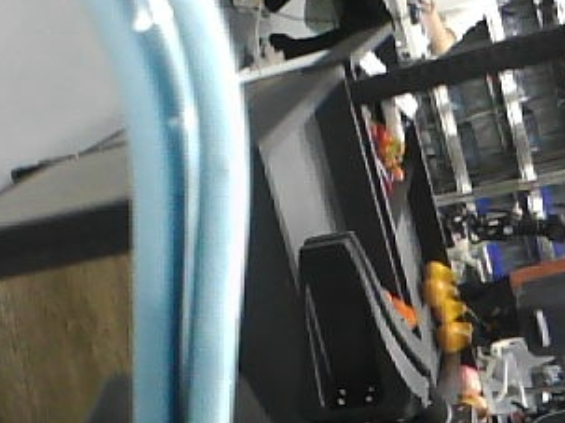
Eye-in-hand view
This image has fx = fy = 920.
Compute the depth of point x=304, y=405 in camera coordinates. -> That's 41.7 centimeters.
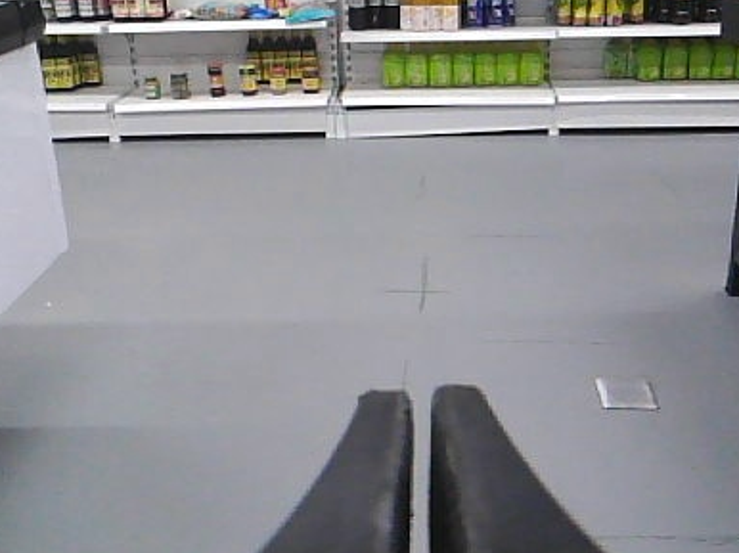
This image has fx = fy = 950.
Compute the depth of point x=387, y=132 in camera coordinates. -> That's 388.0 centimeters.
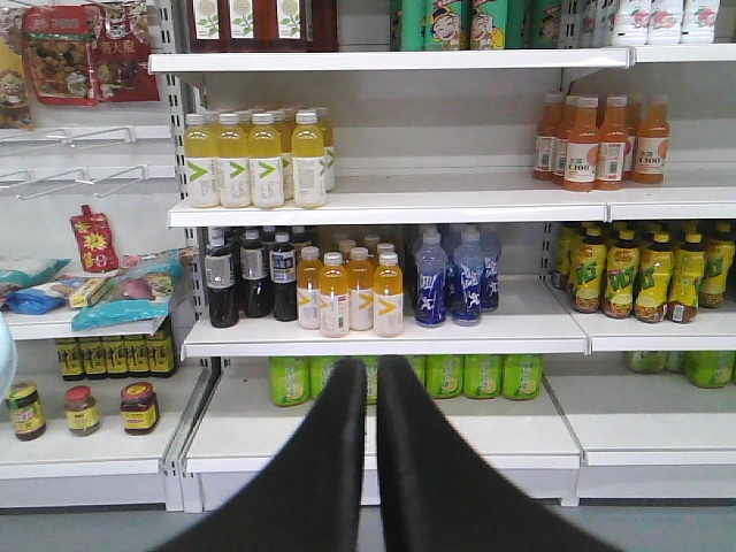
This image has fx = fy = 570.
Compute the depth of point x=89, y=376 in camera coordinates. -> That's 152.6 centimeters.
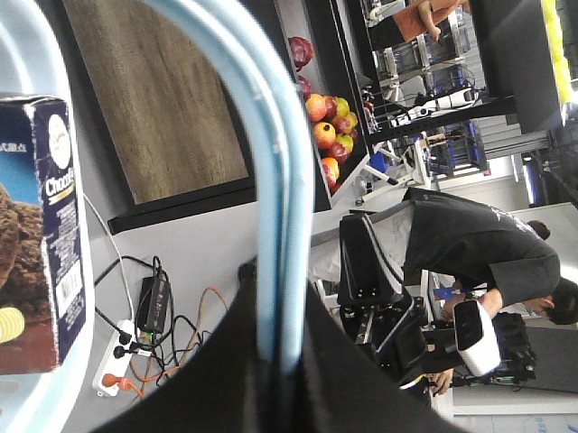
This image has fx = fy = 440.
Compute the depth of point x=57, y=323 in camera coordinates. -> That's 20.2 centimeters.
